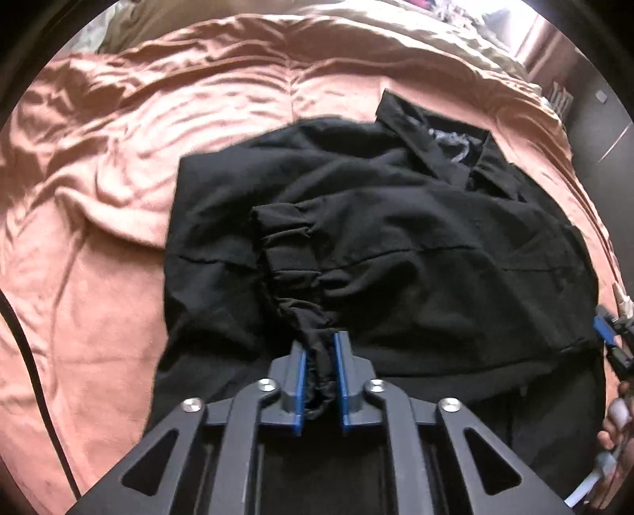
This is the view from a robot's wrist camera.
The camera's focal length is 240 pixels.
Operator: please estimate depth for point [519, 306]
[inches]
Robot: 4.4 inches
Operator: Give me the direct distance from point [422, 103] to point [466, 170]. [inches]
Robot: 7.0 inches
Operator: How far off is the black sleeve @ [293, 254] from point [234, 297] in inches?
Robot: 1.5 inches
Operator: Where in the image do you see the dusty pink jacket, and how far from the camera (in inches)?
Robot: not found
